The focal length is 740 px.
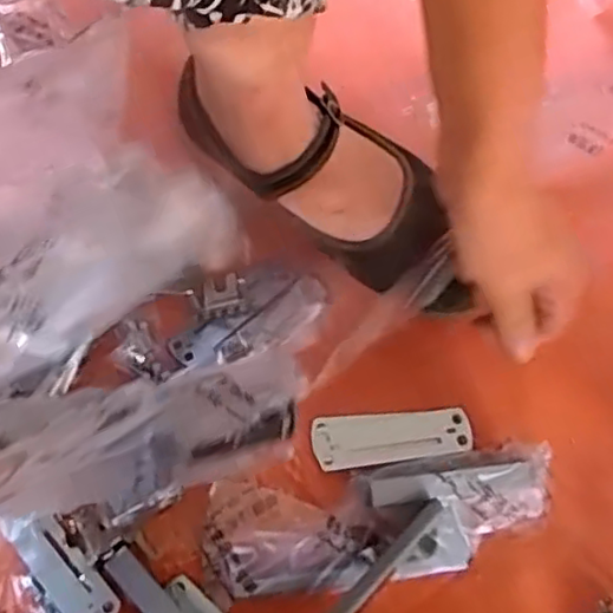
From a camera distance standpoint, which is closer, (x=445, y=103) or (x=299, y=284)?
(x=445, y=103)

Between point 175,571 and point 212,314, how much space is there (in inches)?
6.20

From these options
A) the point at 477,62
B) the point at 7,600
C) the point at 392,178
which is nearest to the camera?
the point at 477,62

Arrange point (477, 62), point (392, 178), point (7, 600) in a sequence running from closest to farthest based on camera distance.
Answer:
point (477, 62) < point (7, 600) < point (392, 178)

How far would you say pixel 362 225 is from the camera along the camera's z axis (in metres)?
0.464

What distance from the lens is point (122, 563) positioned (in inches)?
16.03

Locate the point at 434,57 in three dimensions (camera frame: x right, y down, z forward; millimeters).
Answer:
(61, -120, 356)

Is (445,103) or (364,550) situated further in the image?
(364,550)

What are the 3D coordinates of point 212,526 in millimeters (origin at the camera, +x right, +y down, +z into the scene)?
(-56, 129, 439)

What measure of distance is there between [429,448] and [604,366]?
0.135 meters

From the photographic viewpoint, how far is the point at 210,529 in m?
0.438

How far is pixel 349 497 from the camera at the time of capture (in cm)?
45.3

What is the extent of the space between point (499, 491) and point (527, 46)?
0.794ft

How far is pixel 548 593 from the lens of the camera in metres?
0.445

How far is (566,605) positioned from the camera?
1.450 ft

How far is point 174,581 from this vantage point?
1.416ft

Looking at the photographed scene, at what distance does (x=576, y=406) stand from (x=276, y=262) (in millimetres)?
214

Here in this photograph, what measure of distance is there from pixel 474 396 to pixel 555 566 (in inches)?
4.20

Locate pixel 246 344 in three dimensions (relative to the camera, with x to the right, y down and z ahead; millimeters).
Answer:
(-38, 23, 459)

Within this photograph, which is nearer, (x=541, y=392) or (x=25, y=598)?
(x=25, y=598)

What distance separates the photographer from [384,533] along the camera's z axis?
0.423 meters

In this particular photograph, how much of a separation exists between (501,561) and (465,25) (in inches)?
11.99

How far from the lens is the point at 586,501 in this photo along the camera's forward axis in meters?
0.465
